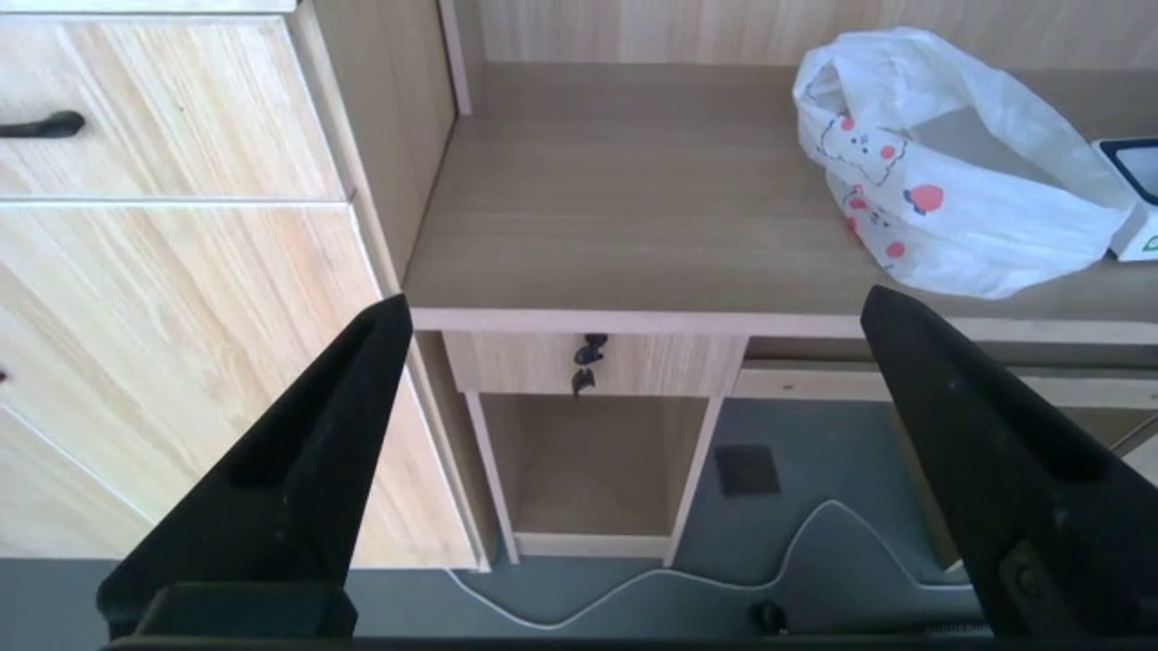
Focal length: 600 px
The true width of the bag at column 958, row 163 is 0.304 m.
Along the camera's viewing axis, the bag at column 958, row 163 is 0.494 m out.
